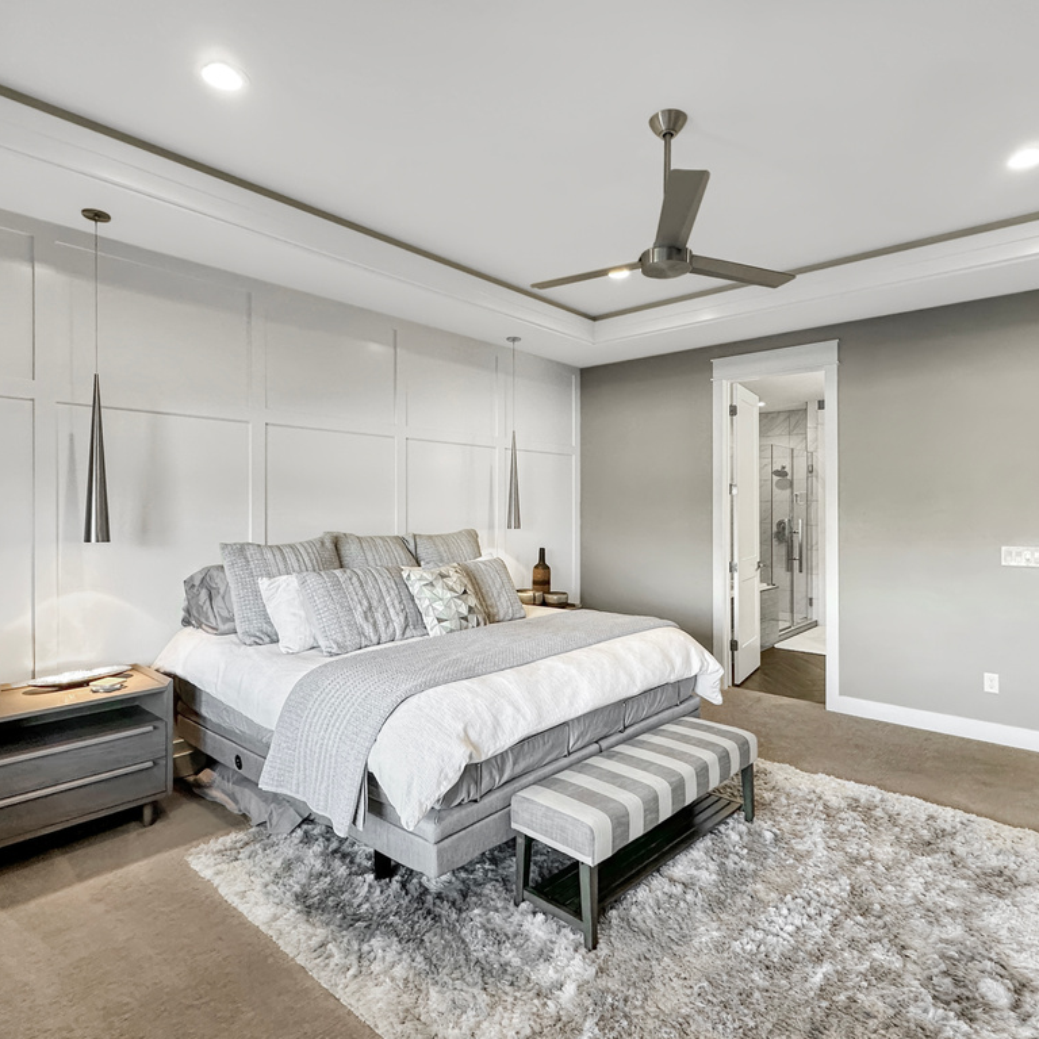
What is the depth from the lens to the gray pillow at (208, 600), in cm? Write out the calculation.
Opposite edges: (214, 564), (214, 634)
Actual size across the line of sight: about 34.2 cm
Apparent size = 634 - 564 = 70 px
Focal length: about 670 px
Depth = focal length * actual size / apparent size = 670 * 34.2 / 70 = 327.3 cm
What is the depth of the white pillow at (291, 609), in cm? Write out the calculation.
Opposite edges: (282, 575), (292, 653)
Actual size across the line of sight: about 35.9 cm
Apparent size = sqrt((292 - 282)^2 + (653 - 575)^2) = 79 px
Depth = focal length * actual size / apparent size = 670 * 35.9 / 79 = 304.5 cm
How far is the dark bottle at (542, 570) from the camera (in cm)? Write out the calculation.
Opposite edges: (541, 547), (541, 592)
Actual size across the line of sight: about 34.7 cm
Apparent size = 592 - 547 = 45 px
Depth = focal length * actual size / apparent size = 670 * 34.7 / 45 = 516.6 cm
